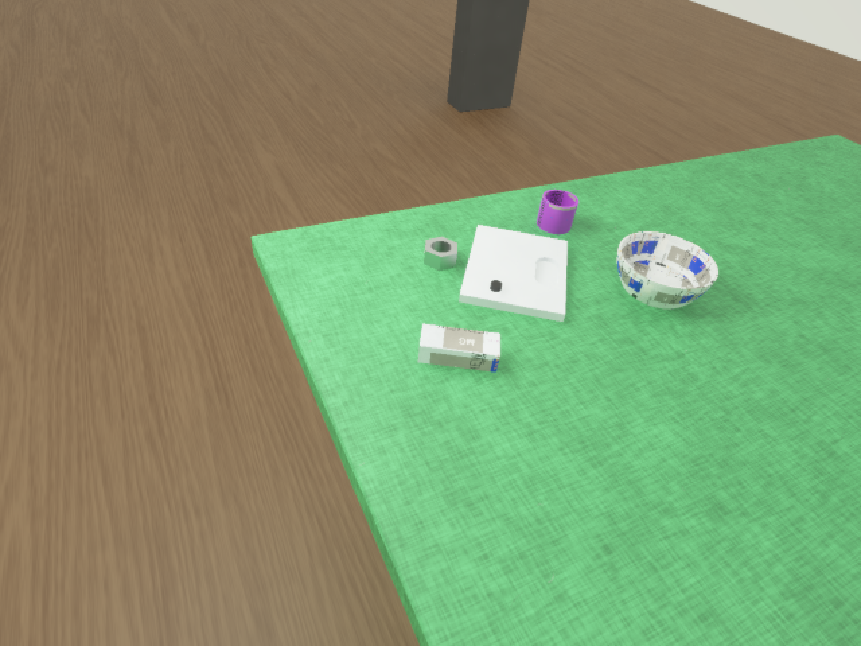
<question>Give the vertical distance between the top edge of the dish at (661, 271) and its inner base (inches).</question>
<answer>1.4 inches.</answer>
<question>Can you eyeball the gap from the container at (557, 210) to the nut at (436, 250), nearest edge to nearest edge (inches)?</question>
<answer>5.6 inches.</answer>
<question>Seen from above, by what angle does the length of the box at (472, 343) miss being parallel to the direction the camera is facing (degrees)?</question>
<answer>89°.</answer>
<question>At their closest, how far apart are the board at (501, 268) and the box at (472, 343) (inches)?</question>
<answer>2.6 inches.</answer>
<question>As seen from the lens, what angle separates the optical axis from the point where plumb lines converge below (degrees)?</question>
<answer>48°.</answer>
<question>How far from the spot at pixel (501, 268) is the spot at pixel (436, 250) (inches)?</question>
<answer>3.3 inches.</answer>
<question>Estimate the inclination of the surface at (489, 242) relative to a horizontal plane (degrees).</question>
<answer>0°.</answer>
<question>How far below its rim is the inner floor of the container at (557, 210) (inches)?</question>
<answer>1.5 inches.</answer>
